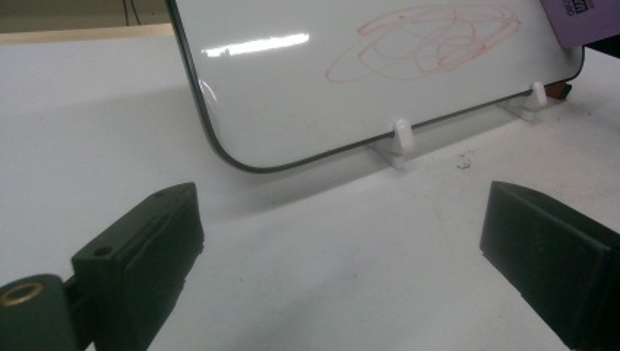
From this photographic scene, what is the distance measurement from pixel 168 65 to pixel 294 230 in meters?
0.224

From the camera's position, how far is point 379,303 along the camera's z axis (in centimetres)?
15.4

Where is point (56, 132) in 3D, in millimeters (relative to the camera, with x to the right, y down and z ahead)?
(-177, -30, 220)

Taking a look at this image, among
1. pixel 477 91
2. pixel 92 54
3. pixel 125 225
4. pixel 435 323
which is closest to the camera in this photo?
pixel 125 225

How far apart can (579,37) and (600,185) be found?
0.478 feet

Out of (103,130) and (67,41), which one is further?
(67,41)

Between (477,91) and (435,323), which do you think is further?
(477,91)

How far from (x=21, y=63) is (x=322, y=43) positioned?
275 mm

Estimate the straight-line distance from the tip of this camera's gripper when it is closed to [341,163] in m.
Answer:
0.116

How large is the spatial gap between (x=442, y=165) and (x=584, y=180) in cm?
11.3

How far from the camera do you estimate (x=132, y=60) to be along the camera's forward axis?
0.988 ft

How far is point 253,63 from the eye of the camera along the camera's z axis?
170 millimetres

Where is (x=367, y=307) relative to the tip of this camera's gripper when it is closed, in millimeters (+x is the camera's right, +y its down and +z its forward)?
(18, 57, 39)

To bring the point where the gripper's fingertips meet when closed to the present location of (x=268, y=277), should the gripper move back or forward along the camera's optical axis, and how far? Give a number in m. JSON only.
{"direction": "forward", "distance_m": 0.046}

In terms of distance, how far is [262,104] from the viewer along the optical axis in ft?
0.567

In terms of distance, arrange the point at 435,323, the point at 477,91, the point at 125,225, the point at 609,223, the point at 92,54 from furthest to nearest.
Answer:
1. the point at 92,54
2. the point at 477,91
3. the point at 609,223
4. the point at 435,323
5. the point at 125,225

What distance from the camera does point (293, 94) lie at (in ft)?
0.594

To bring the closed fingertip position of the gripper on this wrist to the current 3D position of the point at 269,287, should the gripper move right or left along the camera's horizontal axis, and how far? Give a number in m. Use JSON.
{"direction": "left", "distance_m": 0.030}

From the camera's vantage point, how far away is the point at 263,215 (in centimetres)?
18.6

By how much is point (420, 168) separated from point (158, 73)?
244 mm

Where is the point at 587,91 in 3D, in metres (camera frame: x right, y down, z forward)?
(0.327, -0.098, 0.369)

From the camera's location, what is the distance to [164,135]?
230mm

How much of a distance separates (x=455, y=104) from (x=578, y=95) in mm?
229

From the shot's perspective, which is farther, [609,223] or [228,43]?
[609,223]

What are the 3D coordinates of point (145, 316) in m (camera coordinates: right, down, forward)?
(-0.033, 0.029, 0.064)

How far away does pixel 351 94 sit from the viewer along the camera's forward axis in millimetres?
199

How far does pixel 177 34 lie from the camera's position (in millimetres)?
154
